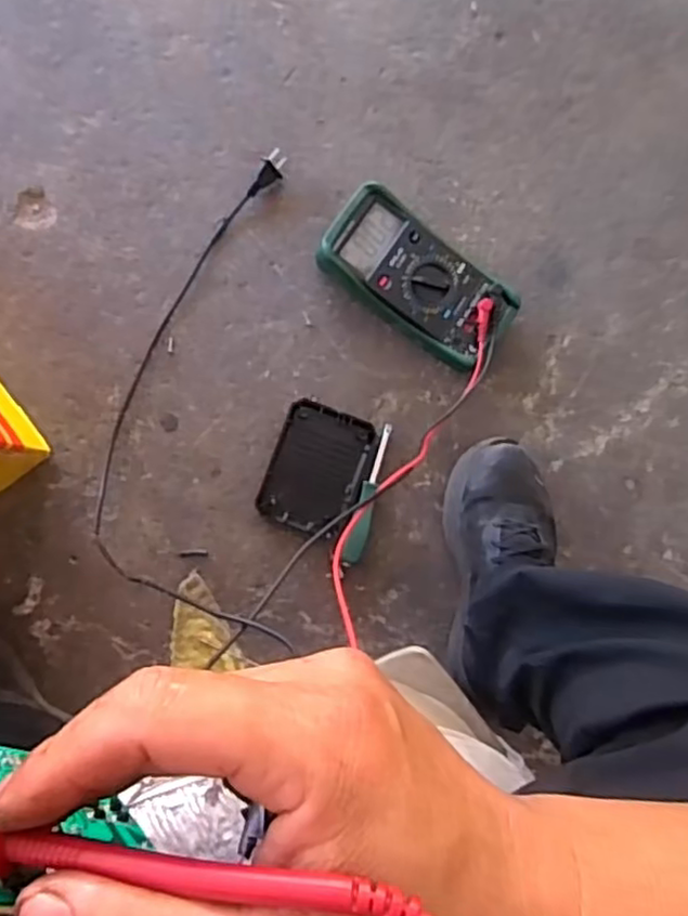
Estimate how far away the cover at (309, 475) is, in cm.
73.0
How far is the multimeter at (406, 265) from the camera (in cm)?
71.7
